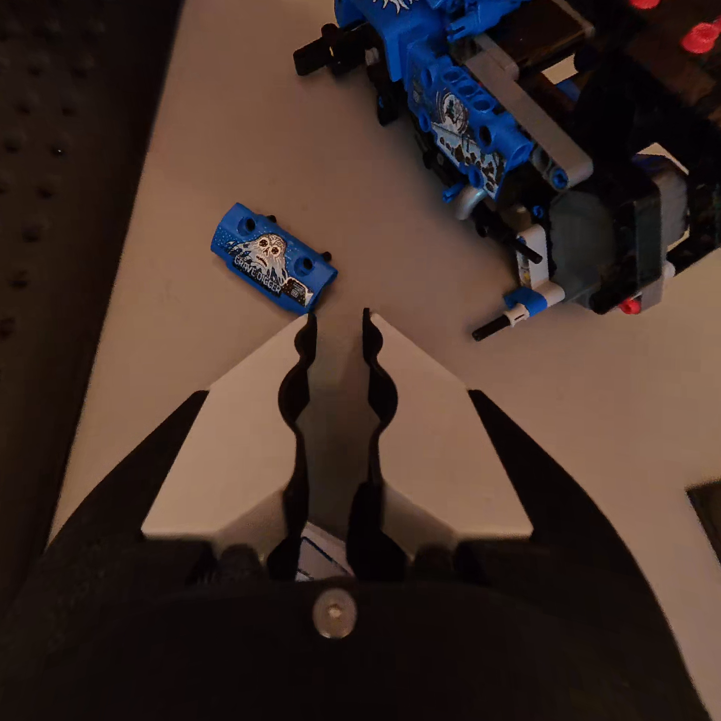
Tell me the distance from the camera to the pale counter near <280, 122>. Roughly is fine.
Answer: Approx. 18 cm.
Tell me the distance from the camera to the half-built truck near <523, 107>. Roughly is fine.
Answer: Approx. 11 cm.
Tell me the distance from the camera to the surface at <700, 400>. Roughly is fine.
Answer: Approx. 15 cm.
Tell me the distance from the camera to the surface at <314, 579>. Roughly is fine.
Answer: Approx. 14 cm.
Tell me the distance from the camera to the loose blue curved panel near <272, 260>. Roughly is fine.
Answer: Approx. 16 cm.
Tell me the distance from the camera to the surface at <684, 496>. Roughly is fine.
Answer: Approx. 15 cm.
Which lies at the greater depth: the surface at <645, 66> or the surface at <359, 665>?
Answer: The surface at <645, 66>.
